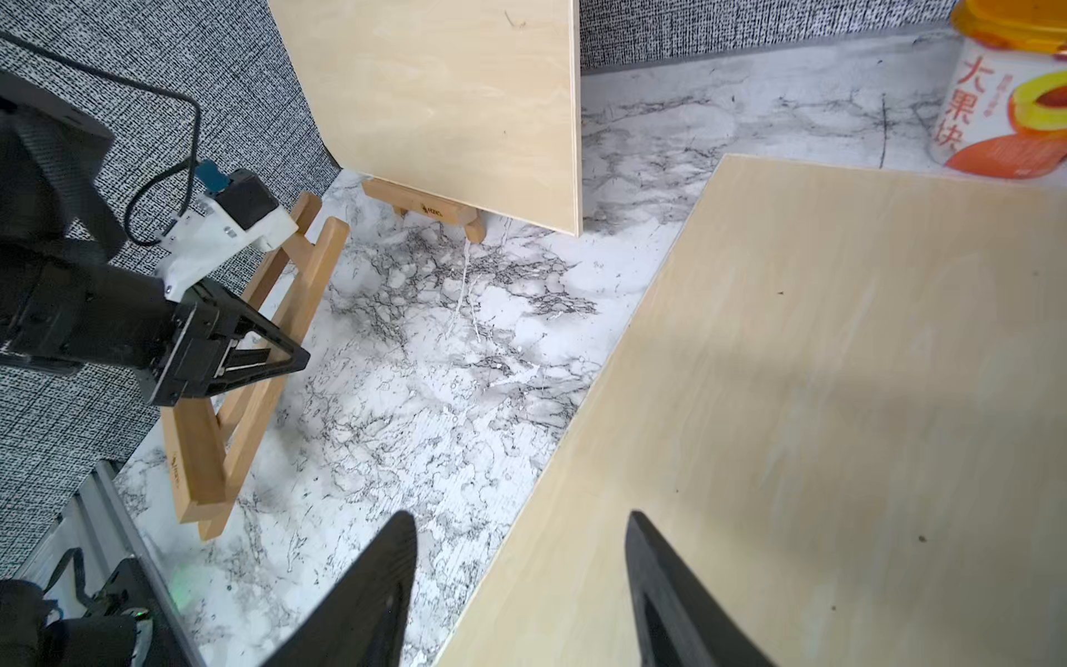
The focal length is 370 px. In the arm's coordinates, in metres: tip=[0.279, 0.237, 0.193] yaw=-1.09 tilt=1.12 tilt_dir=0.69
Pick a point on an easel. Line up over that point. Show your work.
Easel: at (201, 463)
Spot straight below the gripper: (633, 576)
Gap right in the picture ≈ -0.308 m
Gap up in the picture ≈ 0.069 m
Picture right, in the arm's axes = (cos(yaw), sin(yaw)) = (cos(-1.09), sin(-1.09)) = (0.462, -0.887)
Picture up, in the arm's axes = (-sin(yaw), cos(yaw)) = (0.887, 0.462)
Move = gap right × picture right + gap up × picture up = -0.308 × (0.462, -0.887) + 0.069 × (0.887, 0.462) = (-0.081, 0.305) m
Target = tip + move = (0.279, 0.237) + (-0.081, 0.305) = (0.198, 0.542) m
Distance to move = √((-0.081)² + 0.305²) = 0.316 m
Already lined up (within 0.02 m)? 0.316 ≥ 0.02, so no
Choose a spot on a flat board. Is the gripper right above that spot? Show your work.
Flat board: at (809, 404)
Spot straight below the gripper: (633, 576)
Gap right in the picture ≈ 0.123 m
Gap up in the picture ≈ 0.085 m
Picture right, in the arm's axes = (cos(yaw), sin(yaw)) = (cos(-1.09), sin(-1.09)) = (0.462, -0.887)
Picture up, in the arm's axes = (-sin(yaw), cos(yaw)) = (0.887, 0.462)
Move = gap right × picture right + gap up × picture up = 0.123 × (0.462, -0.887) + 0.085 × (0.887, 0.462) = (0.132, -0.070) m
Target = tip + move = (0.279, 0.237) + (0.132, -0.070) = (0.411, 0.167) m
Distance to move = √(0.132² + (-0.070)²) = 0.149 m
Lined up (within 0.02 m)? 0.149 ≥ 0.02, so no
